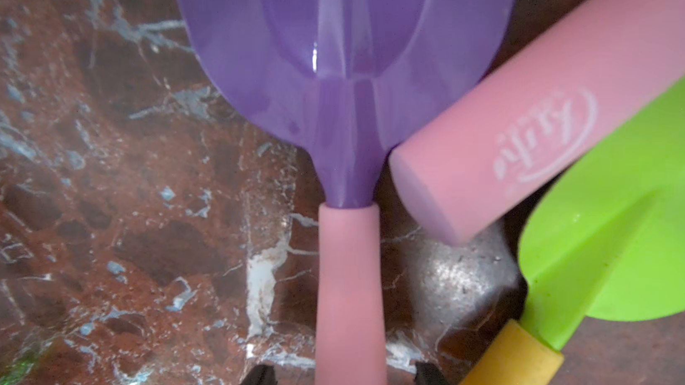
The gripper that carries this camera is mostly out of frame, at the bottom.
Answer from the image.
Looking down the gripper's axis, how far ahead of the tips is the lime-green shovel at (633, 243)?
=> About 0.9cm.
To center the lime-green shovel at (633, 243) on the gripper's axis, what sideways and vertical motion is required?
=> 8.6cm right, 4.5cm up.
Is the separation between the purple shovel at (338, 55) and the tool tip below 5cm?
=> No.
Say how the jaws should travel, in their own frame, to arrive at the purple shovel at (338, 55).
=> 0.1cm left, 9.1cm up, 1.5cm forward.
